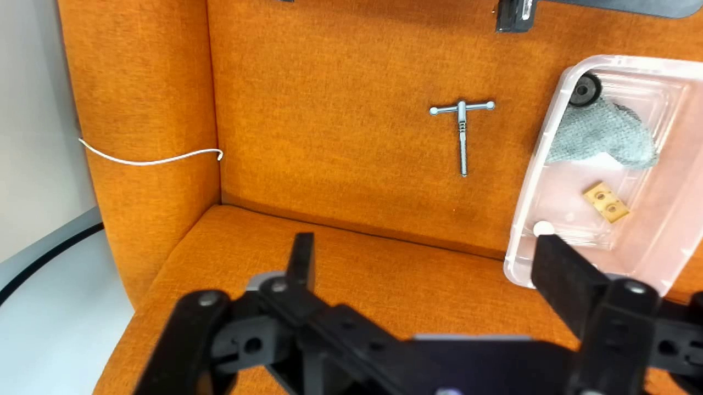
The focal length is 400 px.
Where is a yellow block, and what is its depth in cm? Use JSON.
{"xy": [606, 201], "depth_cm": 76.1}
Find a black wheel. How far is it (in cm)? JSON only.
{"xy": [585, 90], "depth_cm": 65.8}
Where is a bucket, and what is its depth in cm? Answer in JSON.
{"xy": [531, 181], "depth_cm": 66.0}
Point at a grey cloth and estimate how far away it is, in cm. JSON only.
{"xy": [609, 134], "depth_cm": 66.6}
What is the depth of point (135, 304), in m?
0.966
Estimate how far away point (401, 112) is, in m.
0.767
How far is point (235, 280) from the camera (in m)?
0.791
